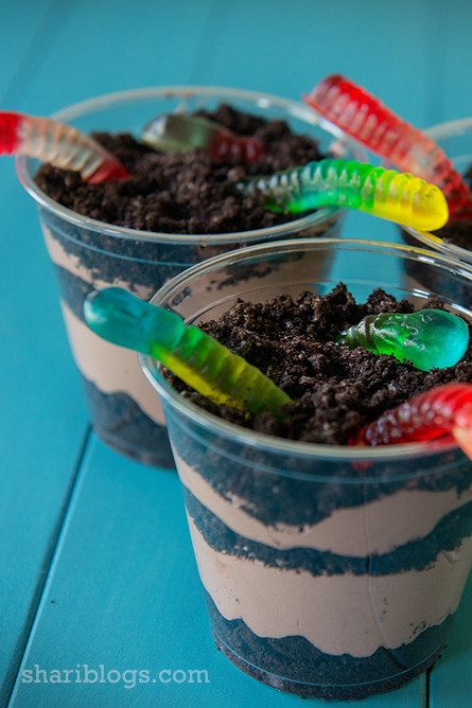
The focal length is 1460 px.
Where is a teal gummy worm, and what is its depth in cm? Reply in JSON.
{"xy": [181, 351], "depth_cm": 31.6}
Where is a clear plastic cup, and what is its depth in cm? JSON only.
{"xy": [147, 254], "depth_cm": 37.5}
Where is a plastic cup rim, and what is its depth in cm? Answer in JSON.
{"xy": [188, 237], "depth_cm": 36.8}
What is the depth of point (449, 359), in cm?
33.4
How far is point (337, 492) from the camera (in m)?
0.306
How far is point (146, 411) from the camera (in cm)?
40.4
